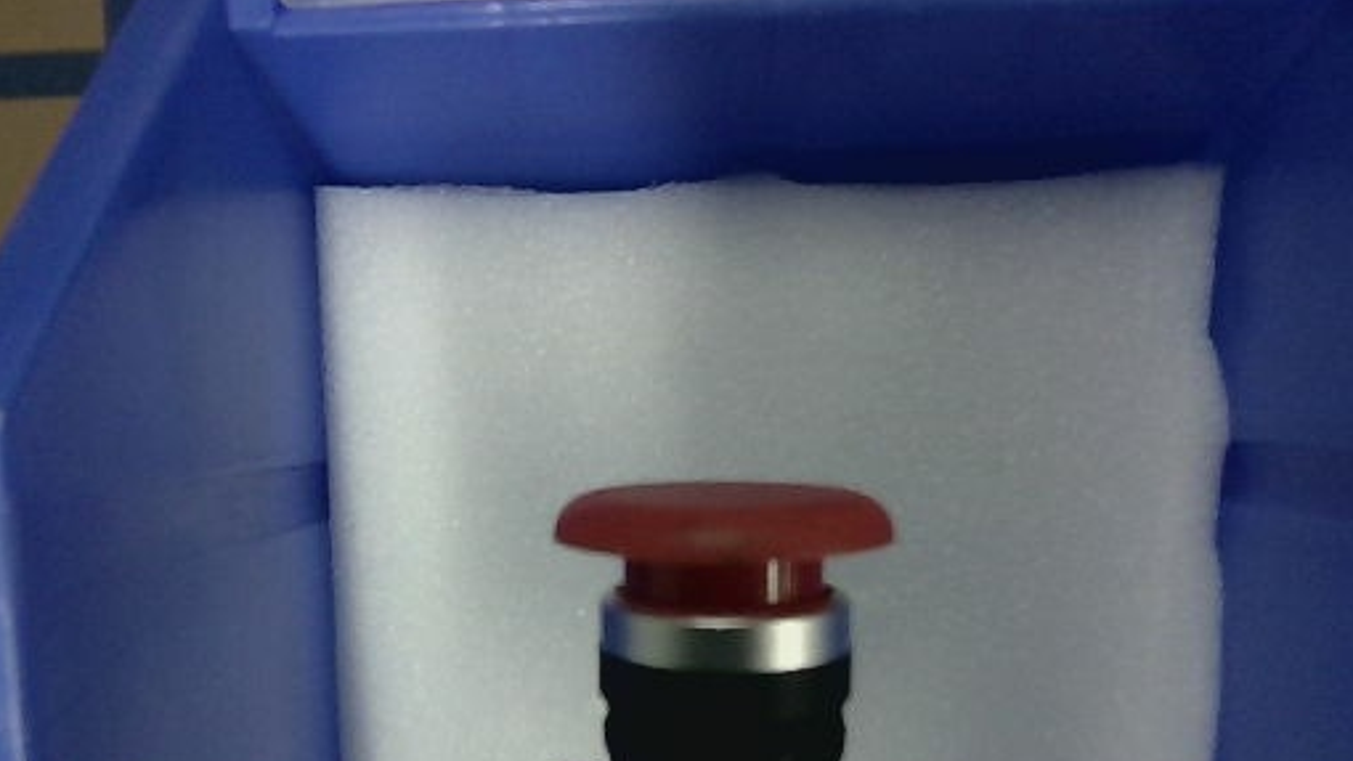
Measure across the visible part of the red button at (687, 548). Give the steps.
Actual size: about 3.4 cm
Endpoints: (579, 548), (874, 548)
Size in pixels = 874 - 579 = 295 px
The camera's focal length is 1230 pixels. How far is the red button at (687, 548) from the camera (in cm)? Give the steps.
Depth = focal length * actual size / size in pixels = 1230 * 3.4 / 295 = 14.2 cm
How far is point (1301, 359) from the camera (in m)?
0.207
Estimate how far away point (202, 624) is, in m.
0.188
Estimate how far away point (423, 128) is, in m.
0.225
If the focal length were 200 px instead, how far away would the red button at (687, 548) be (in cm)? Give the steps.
Depth = focal length * actual size / size in pixels = 200 * 3.4 / 295 = 2.3 cm
